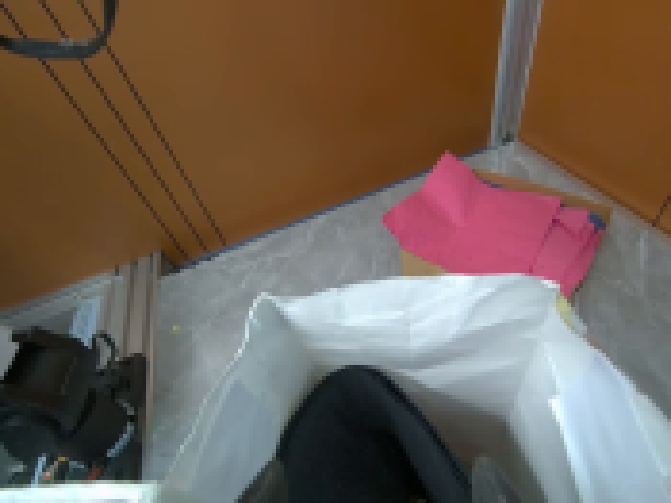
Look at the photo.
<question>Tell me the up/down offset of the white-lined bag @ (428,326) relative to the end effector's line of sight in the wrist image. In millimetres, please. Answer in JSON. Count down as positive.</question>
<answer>{"down_mm": -13}</answer>
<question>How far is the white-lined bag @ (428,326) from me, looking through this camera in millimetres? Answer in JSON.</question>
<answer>{"result_mm": 138}</answer>
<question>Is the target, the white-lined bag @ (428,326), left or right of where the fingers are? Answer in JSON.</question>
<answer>{"result": "right"}</answer>
